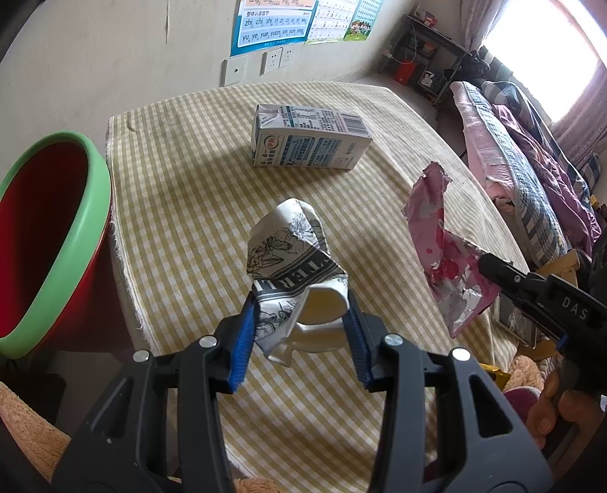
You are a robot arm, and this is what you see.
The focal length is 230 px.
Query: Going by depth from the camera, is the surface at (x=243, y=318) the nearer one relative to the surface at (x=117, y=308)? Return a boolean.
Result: True
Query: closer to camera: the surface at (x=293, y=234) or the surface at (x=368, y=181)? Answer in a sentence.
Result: Comparing how far the surface at (x=293, y=234) and the surface at (x=368, y=181) are from the camera, the nearer is the surface at (x=293, y=234).
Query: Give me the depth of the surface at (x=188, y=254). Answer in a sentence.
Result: The surface at (x=188, y=254) lies at roughly 16.0 centimeters from the camera.
